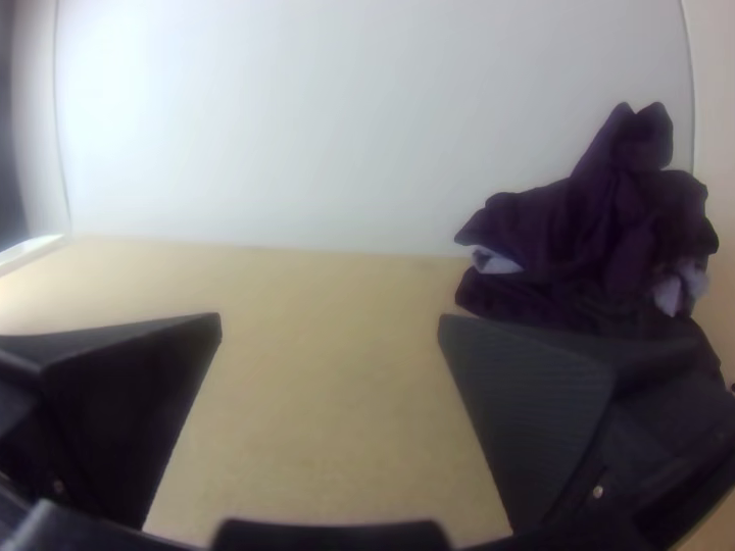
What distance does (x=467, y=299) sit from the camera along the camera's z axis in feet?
1.342

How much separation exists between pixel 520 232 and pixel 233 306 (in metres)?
0.357

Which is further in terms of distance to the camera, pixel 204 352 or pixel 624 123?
pixel 624 123

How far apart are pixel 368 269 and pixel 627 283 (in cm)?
36.8

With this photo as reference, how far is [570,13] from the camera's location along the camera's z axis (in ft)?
1.425

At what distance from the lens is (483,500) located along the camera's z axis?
187 mm

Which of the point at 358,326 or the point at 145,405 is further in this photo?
the point at 358,326

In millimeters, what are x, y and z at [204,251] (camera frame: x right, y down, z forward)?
(-310, -41, 620)

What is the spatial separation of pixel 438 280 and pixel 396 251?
0.691ft

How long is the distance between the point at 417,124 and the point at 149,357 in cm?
61.0

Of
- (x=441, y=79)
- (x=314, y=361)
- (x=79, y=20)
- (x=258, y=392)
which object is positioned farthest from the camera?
(x=79, y=20)

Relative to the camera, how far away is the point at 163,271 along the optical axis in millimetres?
534

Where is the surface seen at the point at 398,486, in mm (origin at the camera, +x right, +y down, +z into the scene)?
(24, 143, 206)

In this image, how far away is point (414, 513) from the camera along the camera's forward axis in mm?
184

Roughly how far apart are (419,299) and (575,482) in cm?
39.3

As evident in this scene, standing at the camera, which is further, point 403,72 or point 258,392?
point 403,72

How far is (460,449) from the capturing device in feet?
0.755

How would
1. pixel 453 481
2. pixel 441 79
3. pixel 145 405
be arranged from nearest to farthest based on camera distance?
pixel 145 405 → pixel 453 481 → pixel 441 79

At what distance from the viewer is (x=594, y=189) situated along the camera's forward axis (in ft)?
0.804

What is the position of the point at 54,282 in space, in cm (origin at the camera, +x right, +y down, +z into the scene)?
(-59.7, 3.6, 47.7)

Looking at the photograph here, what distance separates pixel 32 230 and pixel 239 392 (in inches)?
70.30

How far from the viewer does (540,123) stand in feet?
1.760

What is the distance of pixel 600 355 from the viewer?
0.052 m
